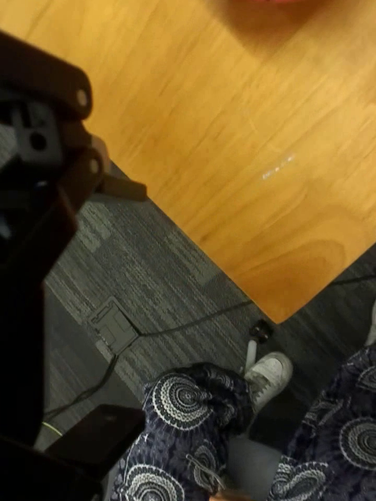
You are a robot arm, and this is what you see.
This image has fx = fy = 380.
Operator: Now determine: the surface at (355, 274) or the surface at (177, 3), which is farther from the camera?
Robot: surface at (355, 274)
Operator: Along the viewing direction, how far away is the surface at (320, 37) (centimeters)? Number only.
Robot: 26
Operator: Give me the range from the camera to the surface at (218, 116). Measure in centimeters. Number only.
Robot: 30
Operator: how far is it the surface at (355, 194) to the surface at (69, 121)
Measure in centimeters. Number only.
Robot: 22
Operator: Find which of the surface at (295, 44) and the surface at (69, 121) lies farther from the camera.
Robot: surface at (295, 44)
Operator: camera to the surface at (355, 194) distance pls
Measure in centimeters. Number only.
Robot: 27
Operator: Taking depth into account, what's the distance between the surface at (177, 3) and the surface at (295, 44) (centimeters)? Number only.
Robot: 10
